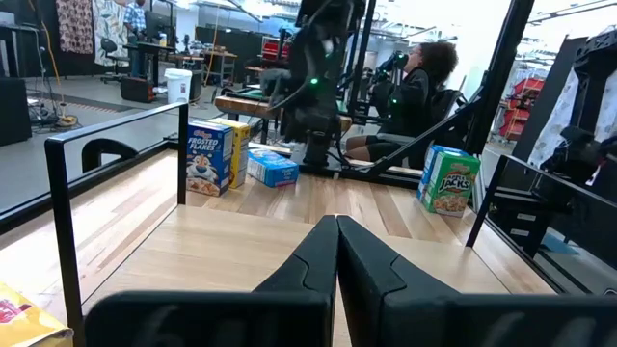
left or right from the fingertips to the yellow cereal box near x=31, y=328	Left
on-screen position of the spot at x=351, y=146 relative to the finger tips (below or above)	Above
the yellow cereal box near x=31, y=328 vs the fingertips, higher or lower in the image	Lower
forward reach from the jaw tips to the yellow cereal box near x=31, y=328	4.8 cm
